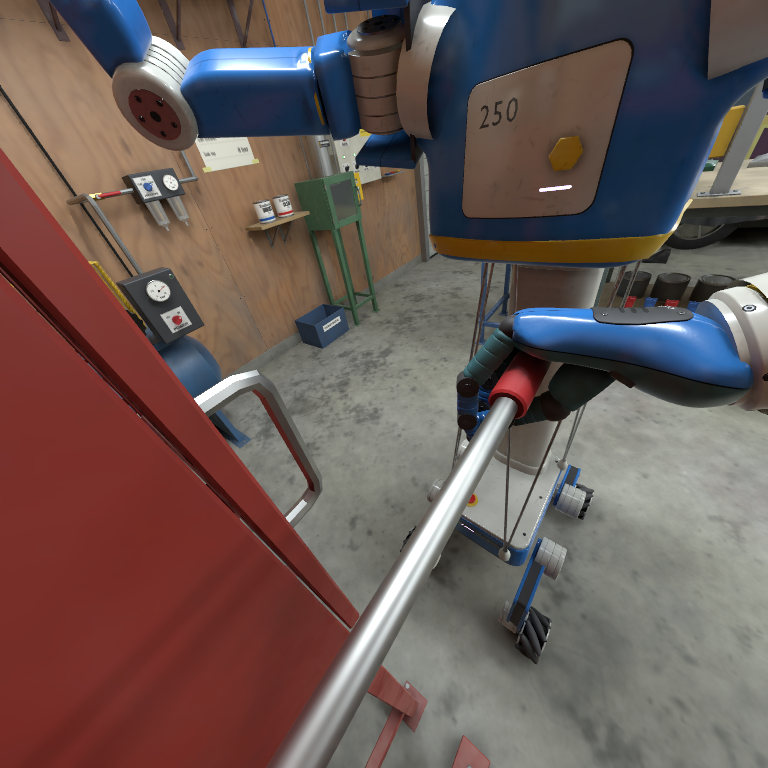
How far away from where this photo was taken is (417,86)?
356 mm

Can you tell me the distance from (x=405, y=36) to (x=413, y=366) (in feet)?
5.676

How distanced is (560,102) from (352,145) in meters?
2.684

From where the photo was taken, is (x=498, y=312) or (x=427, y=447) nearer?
(x=427, y=447)

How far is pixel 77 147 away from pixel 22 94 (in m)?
0.188

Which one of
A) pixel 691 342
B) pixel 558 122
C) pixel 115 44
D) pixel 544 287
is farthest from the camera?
pixel 544 287

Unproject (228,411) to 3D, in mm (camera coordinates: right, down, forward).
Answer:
(-1062, 188, 1986)

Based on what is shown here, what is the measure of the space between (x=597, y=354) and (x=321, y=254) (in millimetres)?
2701

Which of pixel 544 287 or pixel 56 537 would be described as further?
pixel 544 287

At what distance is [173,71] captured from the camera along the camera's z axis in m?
0.392

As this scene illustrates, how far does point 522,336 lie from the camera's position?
0.177 m

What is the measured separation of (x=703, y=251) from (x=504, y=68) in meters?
3.772

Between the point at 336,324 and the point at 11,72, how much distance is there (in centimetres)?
185.5

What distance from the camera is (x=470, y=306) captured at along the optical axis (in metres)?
2.592

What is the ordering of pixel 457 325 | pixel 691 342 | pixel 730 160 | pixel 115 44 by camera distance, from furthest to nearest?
pixel 457 325
pixel 730 160
pixel 115 44
pixel 691 342

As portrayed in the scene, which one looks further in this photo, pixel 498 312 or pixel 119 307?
pixel 498 312

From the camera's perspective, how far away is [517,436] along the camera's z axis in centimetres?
85.3

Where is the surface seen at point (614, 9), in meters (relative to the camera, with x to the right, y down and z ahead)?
(0.198, -0.322, 0.250)

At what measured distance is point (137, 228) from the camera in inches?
61.34

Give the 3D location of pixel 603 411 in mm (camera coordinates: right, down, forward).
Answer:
(1107, 139, 1467)

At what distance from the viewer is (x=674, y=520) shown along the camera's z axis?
1.045 m

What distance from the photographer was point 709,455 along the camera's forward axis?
1.205m

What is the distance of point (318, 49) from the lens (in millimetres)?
375
